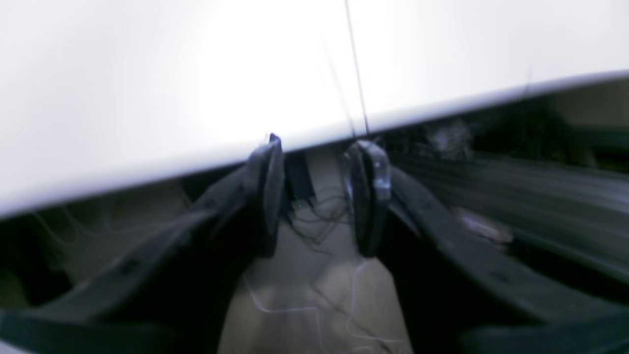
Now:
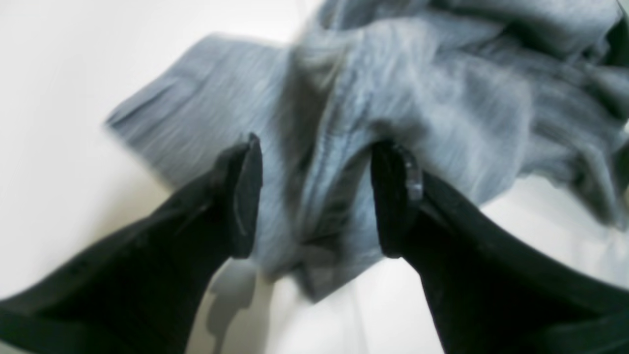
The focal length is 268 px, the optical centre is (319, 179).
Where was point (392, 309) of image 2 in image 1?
out of view
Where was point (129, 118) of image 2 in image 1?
out of view
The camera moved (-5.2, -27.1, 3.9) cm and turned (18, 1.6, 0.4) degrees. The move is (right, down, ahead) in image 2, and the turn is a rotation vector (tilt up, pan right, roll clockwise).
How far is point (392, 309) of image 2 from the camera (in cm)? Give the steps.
Same point in image 1: out of view, so can't triangulate
Estimated depth ≈ 17.6 cm
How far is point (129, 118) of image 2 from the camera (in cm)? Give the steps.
Same point in image 1: out of view, so can't triangulate
Estimated depth ≈ 15.1 cm
